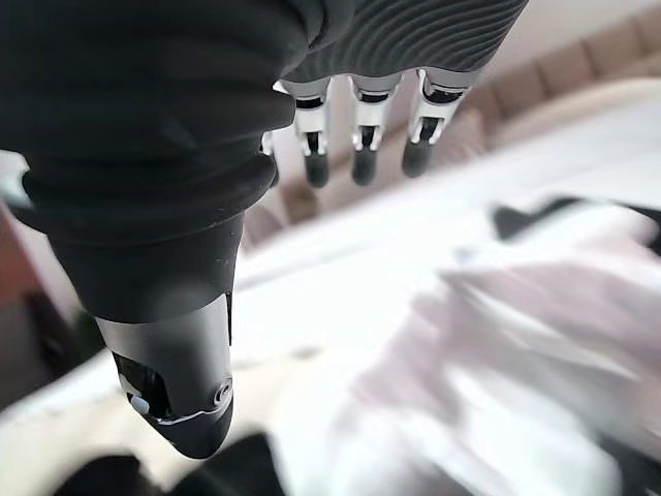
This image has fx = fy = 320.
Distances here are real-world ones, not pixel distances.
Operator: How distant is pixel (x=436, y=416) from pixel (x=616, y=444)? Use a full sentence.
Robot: A string stretched from pixel (x=616, y=444) to pixel (x=436, y=416) would measure 2.3in.
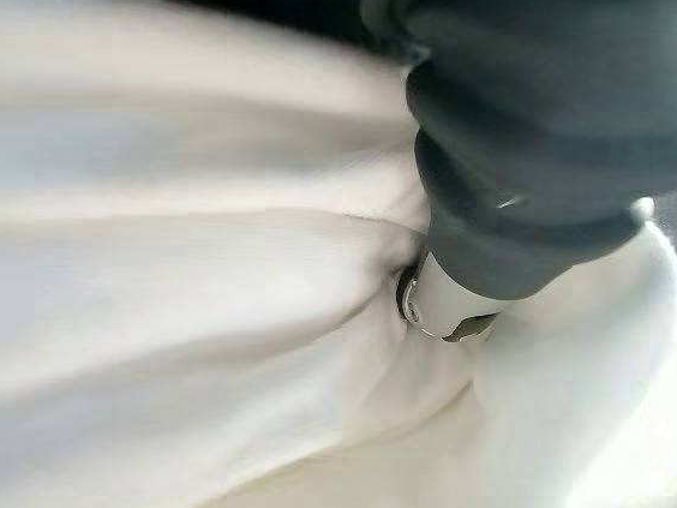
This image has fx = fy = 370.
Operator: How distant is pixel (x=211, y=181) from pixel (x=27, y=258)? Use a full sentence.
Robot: A string stretched from pixel (x=27, y=258) to pixel (x=211, y=181) would measure 1.6in.
